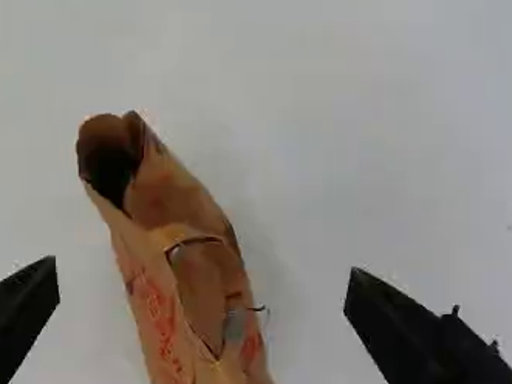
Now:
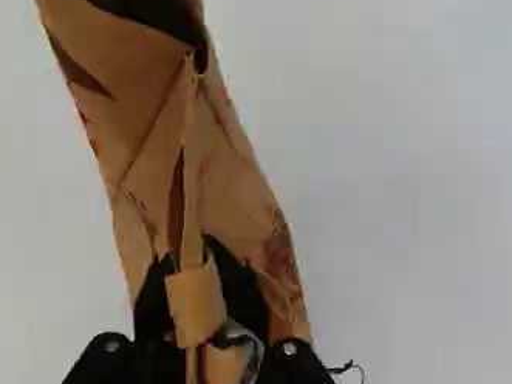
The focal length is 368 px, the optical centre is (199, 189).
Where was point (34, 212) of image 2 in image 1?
[68, 199]
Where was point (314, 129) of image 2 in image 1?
[313, 134]
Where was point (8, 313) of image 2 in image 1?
hidden
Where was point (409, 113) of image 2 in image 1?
[394, 123]
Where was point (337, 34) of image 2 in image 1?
[333, 56]
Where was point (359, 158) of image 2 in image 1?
[351, 160]
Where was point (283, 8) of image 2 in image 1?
[287, 33]
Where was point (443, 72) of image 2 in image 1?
[424, 89]
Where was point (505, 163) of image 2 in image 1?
[479, 168]
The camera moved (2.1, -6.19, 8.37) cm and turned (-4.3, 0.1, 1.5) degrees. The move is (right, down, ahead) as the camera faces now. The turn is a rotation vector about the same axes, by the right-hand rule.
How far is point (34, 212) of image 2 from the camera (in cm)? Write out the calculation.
Same point in image 1: (68, 199)
Lens distortion: small
Without the rotation = (68, 199) rotated by (4.3, -0.1, -1.5) degrees = (67, 175)
Disparity in y = 175 − 212 = -37 px
Pixels from centre = 175 − 189 = -14 px
Depth = (focal length × move down − pixels from centre × move ahead) / disparity = (368 × (-6.19) − (-14) × 8.37) / (-37) = (-2277.92 − (-117.18)) / (-37) = -2160.74 / (-37) = 58.4 cm
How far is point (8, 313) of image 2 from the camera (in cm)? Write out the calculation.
Same point in image 1: hidden, so can't triangulate
Depth by eye ≈ 55.3 cm
